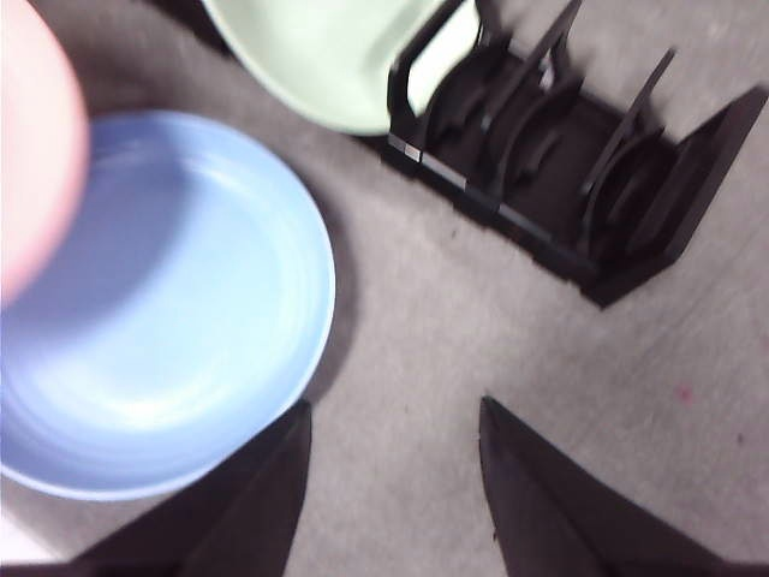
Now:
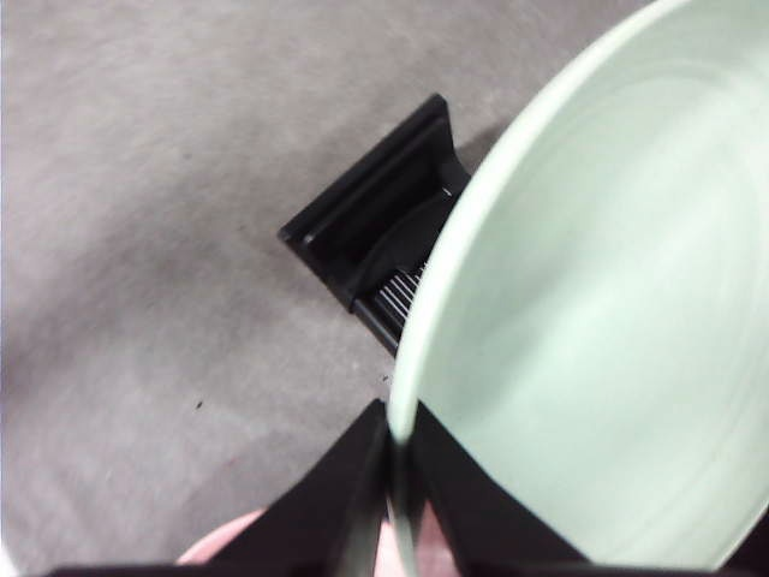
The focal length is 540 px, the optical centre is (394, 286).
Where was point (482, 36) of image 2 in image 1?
out of view
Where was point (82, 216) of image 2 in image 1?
out of view
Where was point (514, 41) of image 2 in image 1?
out of view
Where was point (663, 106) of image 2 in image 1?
out of view
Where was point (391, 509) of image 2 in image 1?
on the gripper
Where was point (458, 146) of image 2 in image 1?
out of view
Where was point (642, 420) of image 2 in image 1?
out of view
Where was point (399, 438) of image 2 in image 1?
moved
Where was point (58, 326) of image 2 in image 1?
out of view
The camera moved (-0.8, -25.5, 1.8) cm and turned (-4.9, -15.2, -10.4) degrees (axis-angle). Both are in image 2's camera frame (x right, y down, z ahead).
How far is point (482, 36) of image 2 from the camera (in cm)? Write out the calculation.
In image 1: out of view, so can't triangulate
Depth by eye ≈ 38.4 cm
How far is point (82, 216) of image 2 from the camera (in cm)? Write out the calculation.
In image 1: out of view, so can't triangulate
Depth by eye ≈ 39.1 cm
